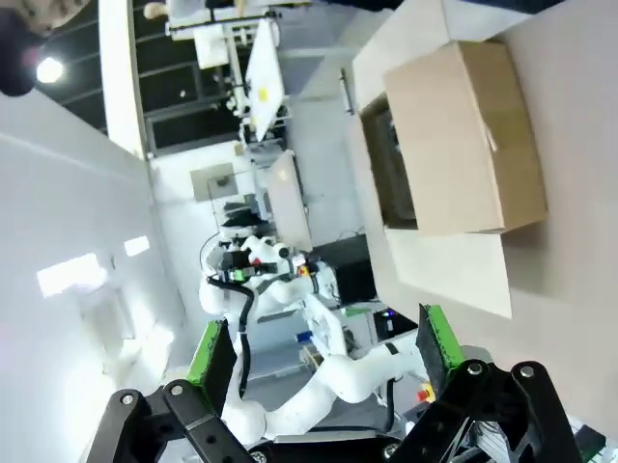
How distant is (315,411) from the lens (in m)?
0.93

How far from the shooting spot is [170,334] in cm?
455.8

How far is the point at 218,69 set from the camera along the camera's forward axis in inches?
209.48

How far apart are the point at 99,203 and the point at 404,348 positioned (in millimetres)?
3335

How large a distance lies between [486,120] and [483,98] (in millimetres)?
29

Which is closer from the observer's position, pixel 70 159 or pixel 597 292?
pixel 597 292

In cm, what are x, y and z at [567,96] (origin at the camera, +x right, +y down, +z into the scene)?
(32.3, -17.8, 33.2)

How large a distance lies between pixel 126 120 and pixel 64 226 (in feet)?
9.41

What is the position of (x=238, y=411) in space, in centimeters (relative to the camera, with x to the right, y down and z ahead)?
(-18.8, 45.3, 84.0)

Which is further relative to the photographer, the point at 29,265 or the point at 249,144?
the point at 249,144

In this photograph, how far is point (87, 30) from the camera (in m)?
3.95

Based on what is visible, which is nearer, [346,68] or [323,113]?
[346,68]

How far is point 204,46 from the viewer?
412.2 cm

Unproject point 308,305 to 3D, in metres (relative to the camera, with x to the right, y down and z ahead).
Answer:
(-0.008, 0.504, 2.651)

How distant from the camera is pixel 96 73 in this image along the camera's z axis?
415.9 cm

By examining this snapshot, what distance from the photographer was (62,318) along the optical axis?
1997mm

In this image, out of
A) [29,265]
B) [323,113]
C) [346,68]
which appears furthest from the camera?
[323,113]

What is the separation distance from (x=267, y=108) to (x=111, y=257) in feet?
7.51

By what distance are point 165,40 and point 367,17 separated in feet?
13.74

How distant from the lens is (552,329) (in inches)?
17.60

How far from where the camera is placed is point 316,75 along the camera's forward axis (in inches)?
134.96

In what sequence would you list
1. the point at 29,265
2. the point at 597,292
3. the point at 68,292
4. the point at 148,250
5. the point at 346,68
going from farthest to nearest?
the point at 148,250 → the point at 346,68 → the point at 68,292 → the point at 29,265 → the point at 597,292

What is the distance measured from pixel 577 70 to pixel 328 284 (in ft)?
6.19
